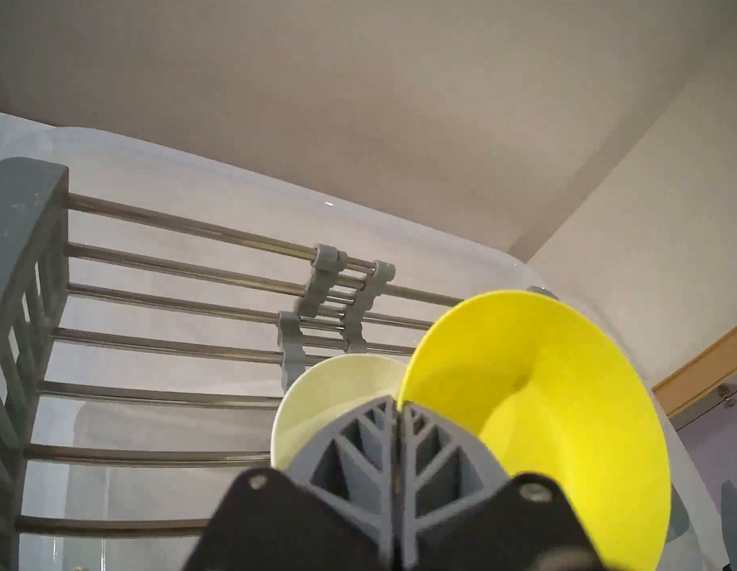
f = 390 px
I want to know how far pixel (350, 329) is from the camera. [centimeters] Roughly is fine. 30 cm
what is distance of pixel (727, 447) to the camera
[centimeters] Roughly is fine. 139 cm
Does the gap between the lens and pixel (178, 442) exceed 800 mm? nope
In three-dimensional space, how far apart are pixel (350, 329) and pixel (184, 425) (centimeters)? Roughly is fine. 18 cm
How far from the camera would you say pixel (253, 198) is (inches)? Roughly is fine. 9 in
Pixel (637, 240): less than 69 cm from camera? nope
